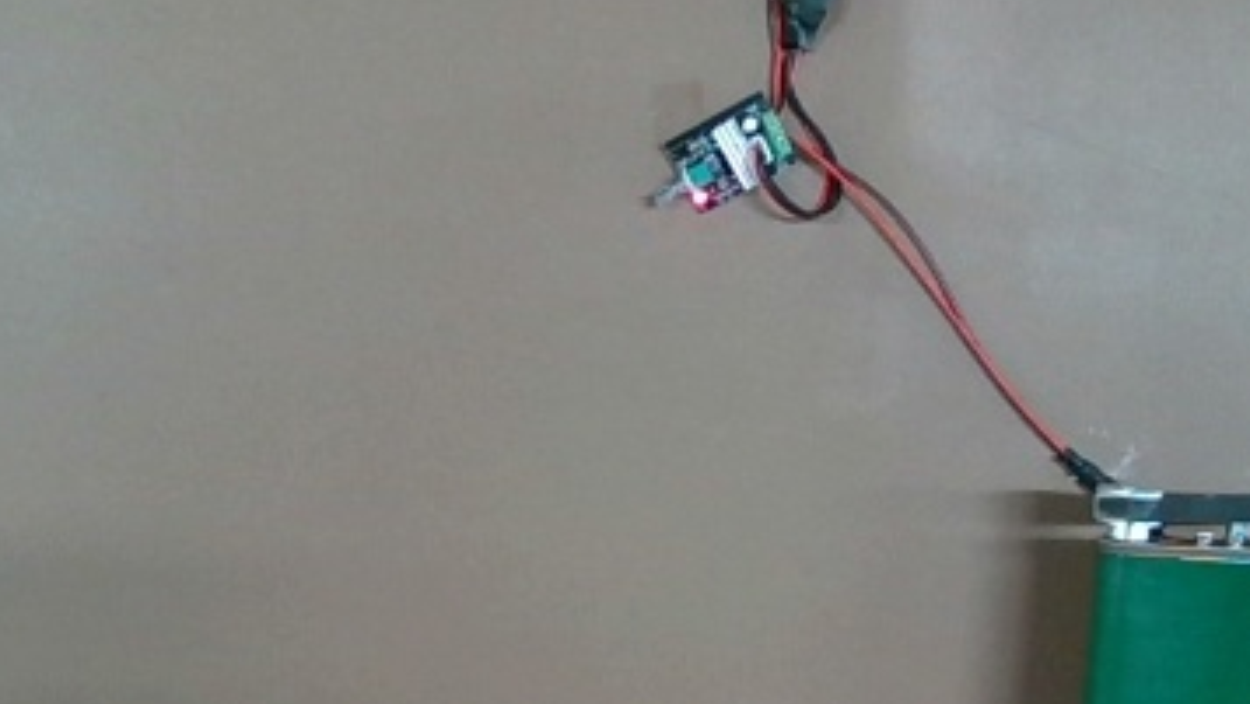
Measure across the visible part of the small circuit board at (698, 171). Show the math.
Physical span ≈ 6.4 cm
Endpoints: (652, 198), (781, 126)
Apparent span = √((781 - 652)² + (198 - 126)²) = 148 px
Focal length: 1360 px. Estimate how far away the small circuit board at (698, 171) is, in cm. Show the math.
Distance = focal length × physical span / apparent span = 1360 × 6.4 / 148 = 58.8 cm
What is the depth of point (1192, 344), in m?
0.625
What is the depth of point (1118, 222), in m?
0.617
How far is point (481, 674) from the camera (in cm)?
62.9
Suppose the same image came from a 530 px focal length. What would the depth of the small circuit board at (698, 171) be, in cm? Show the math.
Distance = focal length × physical span / apparent span = 530 × 6.4 / 148 = 22.9 cm
